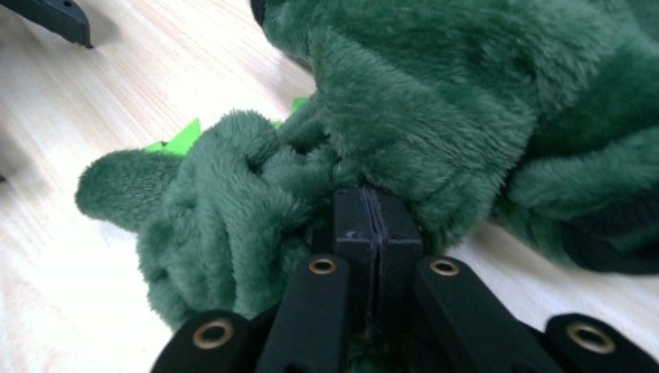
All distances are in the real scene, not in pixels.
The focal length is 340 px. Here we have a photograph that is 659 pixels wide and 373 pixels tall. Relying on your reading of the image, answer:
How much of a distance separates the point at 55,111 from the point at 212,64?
8.1cm

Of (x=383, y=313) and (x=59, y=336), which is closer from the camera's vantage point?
(x=383, y=313)

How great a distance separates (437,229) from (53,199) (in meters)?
0.159

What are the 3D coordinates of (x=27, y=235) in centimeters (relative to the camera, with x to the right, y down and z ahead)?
(-12.6, 2.1, 14.0)

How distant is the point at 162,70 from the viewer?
16.6 cm

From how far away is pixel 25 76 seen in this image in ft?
0.579

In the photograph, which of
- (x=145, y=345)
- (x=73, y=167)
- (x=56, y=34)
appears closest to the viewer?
(x=145, y=345)

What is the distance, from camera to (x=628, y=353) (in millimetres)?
50

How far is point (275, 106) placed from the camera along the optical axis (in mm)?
149

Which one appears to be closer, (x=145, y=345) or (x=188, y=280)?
(x=188, y=280)

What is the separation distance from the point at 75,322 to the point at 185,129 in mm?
85

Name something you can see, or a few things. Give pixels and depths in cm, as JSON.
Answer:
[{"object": "green plush", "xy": [434, 100], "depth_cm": 9.3}]

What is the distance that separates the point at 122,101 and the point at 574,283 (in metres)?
0.201

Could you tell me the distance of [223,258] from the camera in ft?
0.278

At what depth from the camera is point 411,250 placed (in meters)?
0.072

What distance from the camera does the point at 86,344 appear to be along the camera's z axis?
12.0 centimetres

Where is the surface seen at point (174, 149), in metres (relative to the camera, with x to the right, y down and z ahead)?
(-0.067, -0.016, 0.147)

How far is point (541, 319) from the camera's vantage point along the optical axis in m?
0.107
